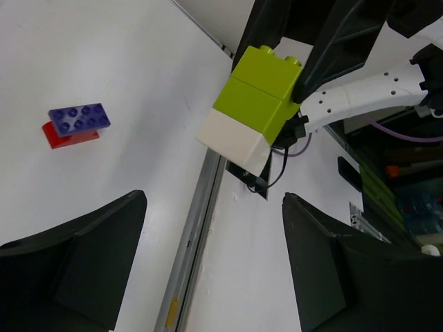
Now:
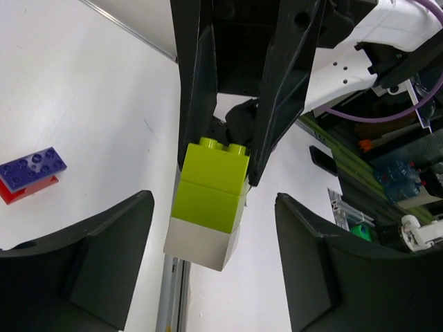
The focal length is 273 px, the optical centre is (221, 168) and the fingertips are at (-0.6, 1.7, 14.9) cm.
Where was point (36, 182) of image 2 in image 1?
[81, 133]
